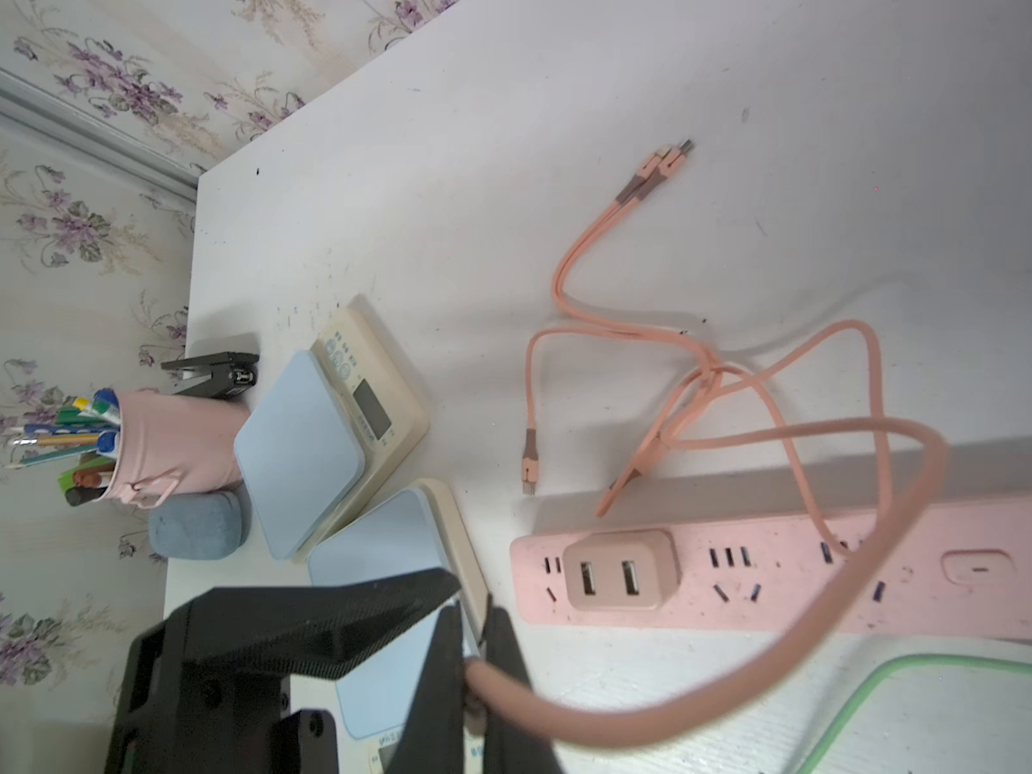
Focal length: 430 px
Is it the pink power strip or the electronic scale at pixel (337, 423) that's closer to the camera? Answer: The pink power strip
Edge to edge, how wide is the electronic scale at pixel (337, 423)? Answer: 179 mm
